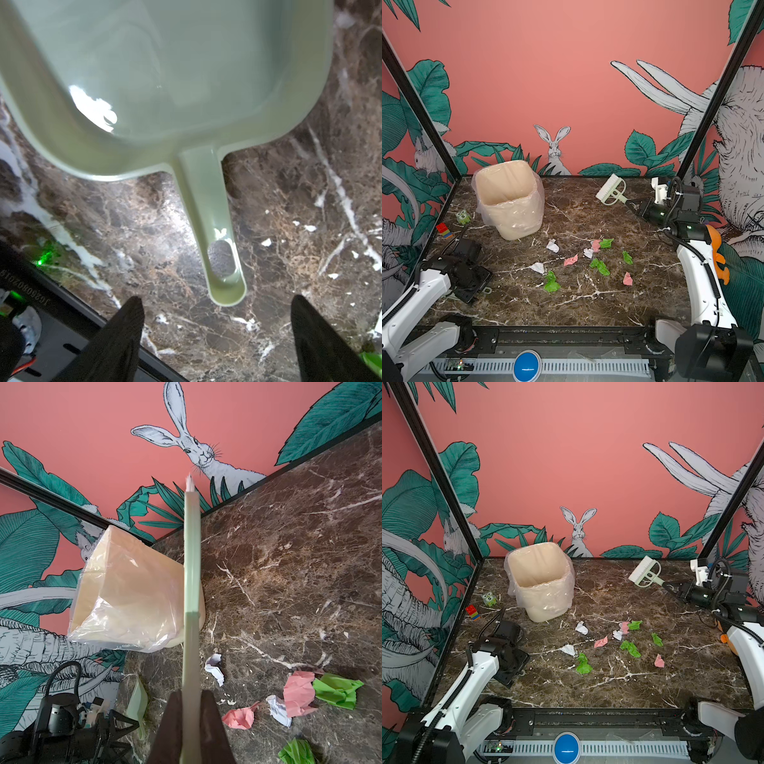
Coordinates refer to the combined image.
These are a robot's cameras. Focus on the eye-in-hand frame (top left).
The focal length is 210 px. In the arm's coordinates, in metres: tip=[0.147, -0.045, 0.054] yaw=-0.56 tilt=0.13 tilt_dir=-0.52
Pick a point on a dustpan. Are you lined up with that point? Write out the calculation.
Dustpan: pixel (147, 76)
Where the gripper would land: (202, 233)
Gap right in the picture ≈ -0.023 m
Gap up in the picture ≈ 0.086 m
Picture right, in the arm's axes = (cos(yaw), sin(yaw)) = (cos(-0.56), sin(-0.56)) = (0.847, -0.531)
Picture up, in the arm's axes = (-sin(yaw), cos(yaw)) = (0.531, 0.847)
Move = gap right * picture right + gap up * picture up = -0.023 * (0.847, -0.531) + 0.086 * (0.531, 0.847) = (0.026, 0.085) m
Target = tip + move = (0.147, -0.045) + (0.026, 0.085) = (0.173, 0.040) m
Distance to move = sqrt(0.026^2 + 0.085^2) = 0.089 m
Lined up (within 0.02 m)? 0.089 >= 0.02, so no
